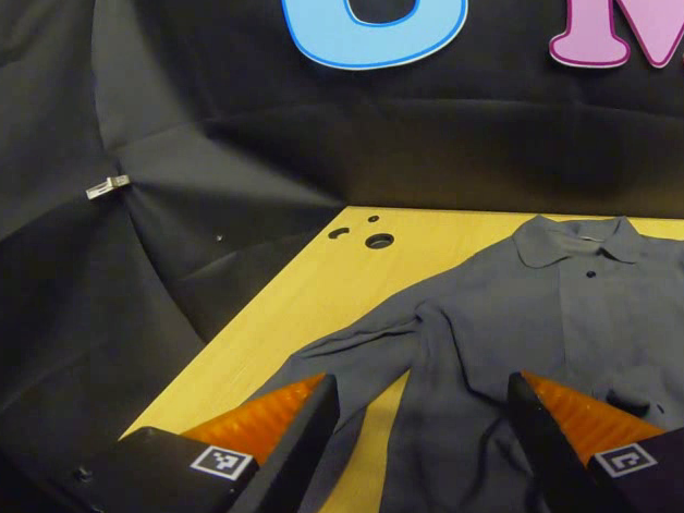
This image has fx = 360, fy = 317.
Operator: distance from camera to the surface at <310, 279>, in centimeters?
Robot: The camera is 56.3 cm from the surface at <310, 279>.
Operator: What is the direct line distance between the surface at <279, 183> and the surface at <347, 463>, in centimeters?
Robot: About 63.6 cm.
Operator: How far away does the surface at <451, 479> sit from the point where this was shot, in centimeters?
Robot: It's about 22.2 cm away.
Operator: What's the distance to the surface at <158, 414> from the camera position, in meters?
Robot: Looks like 0.367 m.
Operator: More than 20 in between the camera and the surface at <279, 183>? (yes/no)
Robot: Yes.
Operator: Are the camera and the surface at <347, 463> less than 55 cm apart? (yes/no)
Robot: Yes.
